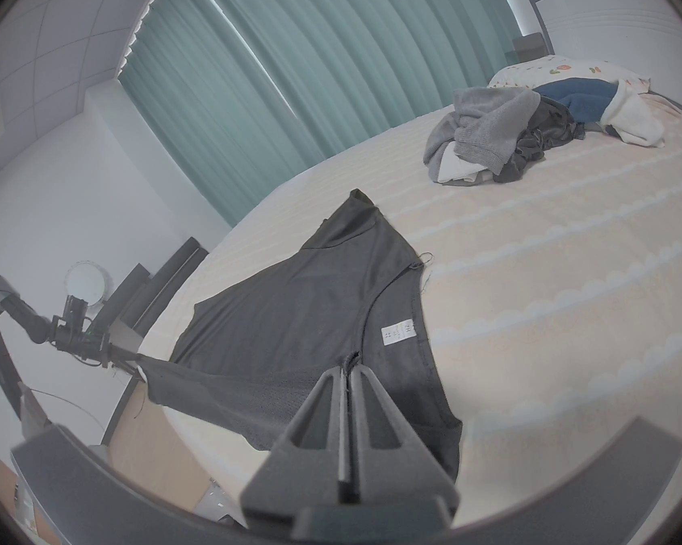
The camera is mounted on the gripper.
Input: how far is it the spot at 411,325 to the spot at 413,162
A) 0.298 metres
B) 1.069 metres
C) 0.698 metres
D) 0.456 metres
Output: D
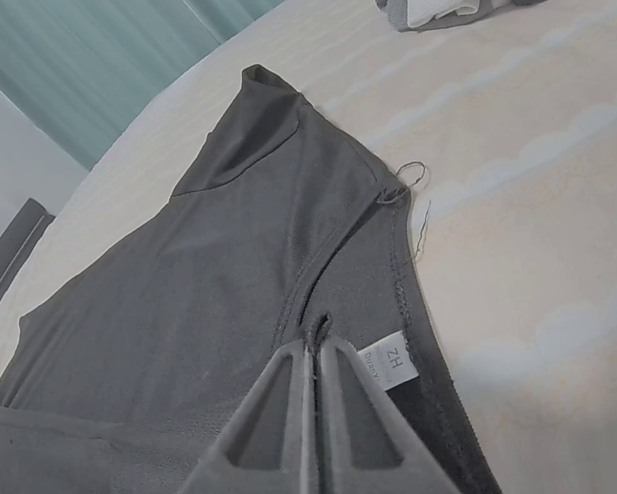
Input: how far is it the spot at 573,14 to the spot at 583,264
A) 0.185 metres
B) 0.090 metres
C) 0.044 metres
Output: A
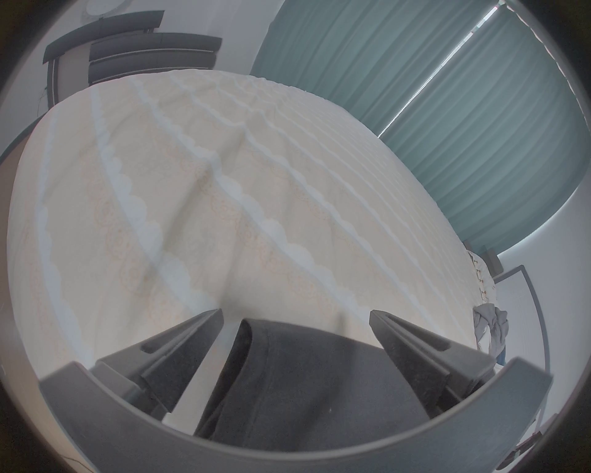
Input: how far is it the spot at 293,225 to the spot at 167,299
A) 0.179 metres
B) 0.111 metres
Output: B
